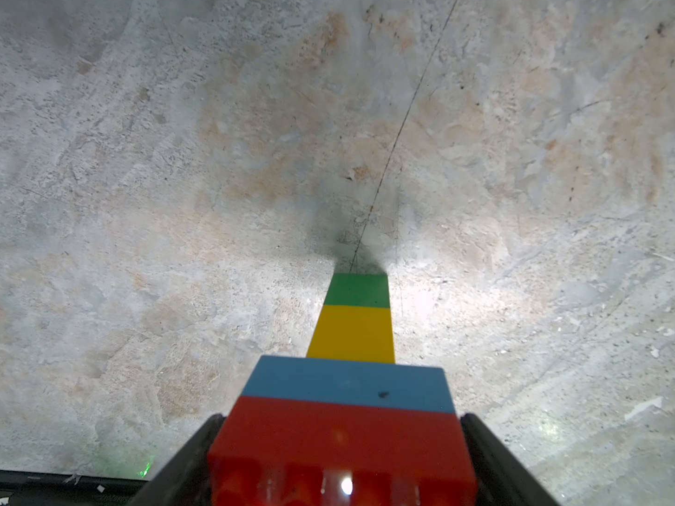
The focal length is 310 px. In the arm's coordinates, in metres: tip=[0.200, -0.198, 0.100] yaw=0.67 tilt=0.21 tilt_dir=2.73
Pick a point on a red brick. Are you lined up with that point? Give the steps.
Red brick: at (339, 441)
Going straight down, the gripper lands at: (343, 425)
Error right in the picture ~ 0.002 m
Error up in the picture ~ 0.012 m, after correcting for the viewing angle (in raw pixels, the point is below the landing spot)
Picture right, in the arm's axes = (cos(yaw), sin(yaw)) = (cos(0.67), sin(0.67)) = (0.784, 0.621)
Picture up, in the arm's axes = (-sin(yaw), cos(yaw)) = (-0.621, 0.784)
Move = error right * picture right + error up * picture up = 0.002 * (0.784, 0.621) + 0.012 * (-0.621, 0.784) = (-0.006, 0.011) m
Goal = tip + move = (0.200, -0.198) + (-0.006, 0.011) = (0.194, -0.187) m
Distance to move = sqrt((-0.006)**2 + 0.011**2) = 0.013 m
Lined up (within 0.02 m)? 0.013 < 0.02, so yes
